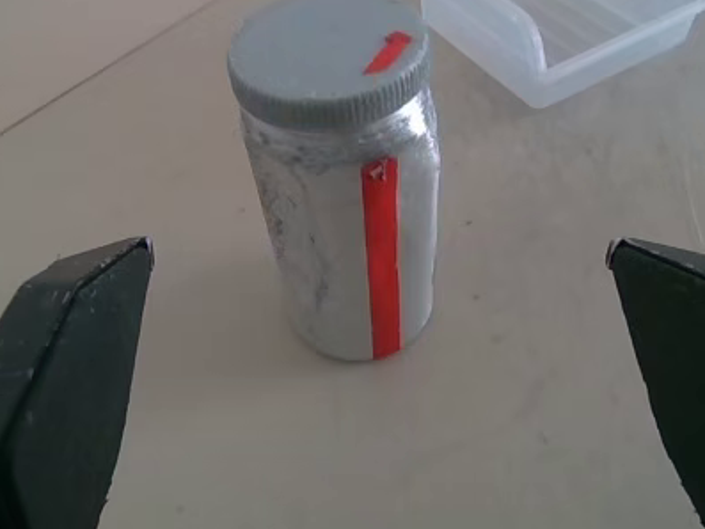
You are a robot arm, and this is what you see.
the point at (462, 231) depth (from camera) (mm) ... 272
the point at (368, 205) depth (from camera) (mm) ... 182
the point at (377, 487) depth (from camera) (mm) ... 213
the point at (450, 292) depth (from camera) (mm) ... 255
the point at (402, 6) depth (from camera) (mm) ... 172
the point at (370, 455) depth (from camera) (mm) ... 220
